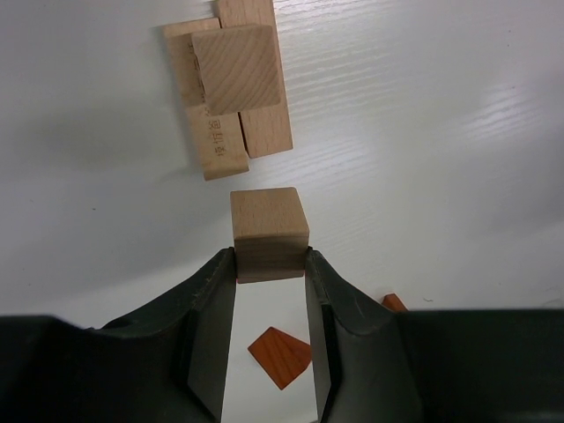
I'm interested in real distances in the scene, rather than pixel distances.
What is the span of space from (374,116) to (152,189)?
0.135m

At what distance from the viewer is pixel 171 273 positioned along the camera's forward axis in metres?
0.223

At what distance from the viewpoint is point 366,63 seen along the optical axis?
0.616 ft

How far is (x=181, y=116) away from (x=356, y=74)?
0.097 m

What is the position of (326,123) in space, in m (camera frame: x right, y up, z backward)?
(0.024, 0.051, -0.200)

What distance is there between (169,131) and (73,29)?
0.189ft

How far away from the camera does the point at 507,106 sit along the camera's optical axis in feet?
0.744

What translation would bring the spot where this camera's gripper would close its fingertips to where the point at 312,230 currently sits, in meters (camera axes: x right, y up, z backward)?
(0.025, 0.006, -0.086)

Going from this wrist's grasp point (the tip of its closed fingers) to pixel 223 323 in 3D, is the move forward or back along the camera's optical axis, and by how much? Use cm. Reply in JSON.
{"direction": "back", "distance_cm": 3.2}

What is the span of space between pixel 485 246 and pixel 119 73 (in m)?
0.297

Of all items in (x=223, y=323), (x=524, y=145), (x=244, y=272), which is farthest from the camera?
(x=524, y=145)

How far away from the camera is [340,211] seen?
23.4 cm

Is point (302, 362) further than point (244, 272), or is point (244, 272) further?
point (302, 362)

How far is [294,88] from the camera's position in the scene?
0.606 feet

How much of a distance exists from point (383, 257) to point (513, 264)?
0.475 feet

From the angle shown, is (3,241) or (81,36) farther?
(3,241)

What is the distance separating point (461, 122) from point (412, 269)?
0.121m

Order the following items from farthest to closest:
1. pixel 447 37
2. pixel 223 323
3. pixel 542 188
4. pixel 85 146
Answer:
pixel 542 188
pixel 447 37
pixel 85 146
pixel 223 323

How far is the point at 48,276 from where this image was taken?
20.1 centimetres

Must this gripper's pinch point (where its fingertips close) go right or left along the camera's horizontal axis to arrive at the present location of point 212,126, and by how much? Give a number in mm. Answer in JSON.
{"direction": "left", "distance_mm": 29}

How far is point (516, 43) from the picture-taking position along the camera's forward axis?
206 millimetres

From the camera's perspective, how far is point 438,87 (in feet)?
0.678

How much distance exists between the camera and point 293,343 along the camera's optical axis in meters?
0.279

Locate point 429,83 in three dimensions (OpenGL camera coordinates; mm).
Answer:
(86, 76, -204)

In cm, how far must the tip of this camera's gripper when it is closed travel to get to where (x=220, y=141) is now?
6.6

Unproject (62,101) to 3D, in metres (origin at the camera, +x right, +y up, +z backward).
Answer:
(-0.104, 0.051, -0.159)

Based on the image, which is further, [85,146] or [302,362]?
[302,362]
